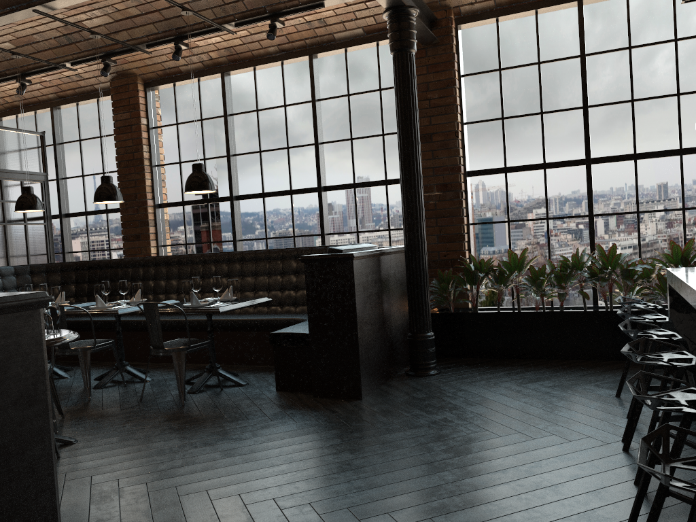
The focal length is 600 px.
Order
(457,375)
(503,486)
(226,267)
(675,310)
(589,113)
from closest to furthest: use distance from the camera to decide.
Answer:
(503,486) → (675,310) → (457,375) → (589,113) → (226,267)

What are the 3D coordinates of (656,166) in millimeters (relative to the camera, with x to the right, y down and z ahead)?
(2952, -906, 5760)

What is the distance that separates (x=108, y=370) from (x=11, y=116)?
15.7 ft

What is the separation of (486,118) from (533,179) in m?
0.81

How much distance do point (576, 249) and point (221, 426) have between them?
11.7ft

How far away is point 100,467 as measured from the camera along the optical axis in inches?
142

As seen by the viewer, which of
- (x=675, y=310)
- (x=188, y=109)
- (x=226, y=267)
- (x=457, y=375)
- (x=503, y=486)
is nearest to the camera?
(x=503, y=486)

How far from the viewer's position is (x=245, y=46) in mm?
7140

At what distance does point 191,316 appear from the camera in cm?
679

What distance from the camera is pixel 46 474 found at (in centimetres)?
208

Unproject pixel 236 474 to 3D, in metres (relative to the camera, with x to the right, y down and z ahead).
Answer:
(-0.62, 1.19, 3.35)

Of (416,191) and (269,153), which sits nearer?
(416,191)

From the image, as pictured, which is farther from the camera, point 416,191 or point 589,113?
point 589,113

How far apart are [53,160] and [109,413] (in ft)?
17.7

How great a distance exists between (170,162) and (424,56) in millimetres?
3648

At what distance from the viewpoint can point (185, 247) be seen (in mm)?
7957

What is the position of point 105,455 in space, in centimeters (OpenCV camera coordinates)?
(-153, 123, 381)

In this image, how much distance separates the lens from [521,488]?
9.61 ft

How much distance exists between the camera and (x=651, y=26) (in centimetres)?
571

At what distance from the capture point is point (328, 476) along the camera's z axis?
10.6 ft

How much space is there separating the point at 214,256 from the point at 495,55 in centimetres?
385

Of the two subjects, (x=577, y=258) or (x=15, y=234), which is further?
(x=15, y=234)

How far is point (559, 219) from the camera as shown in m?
6.13
